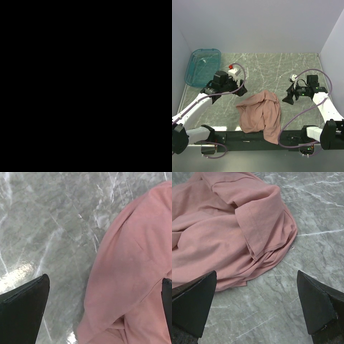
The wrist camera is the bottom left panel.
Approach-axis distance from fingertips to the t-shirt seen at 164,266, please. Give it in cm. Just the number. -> 7.9
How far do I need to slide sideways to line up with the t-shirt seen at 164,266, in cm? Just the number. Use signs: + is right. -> 7.3
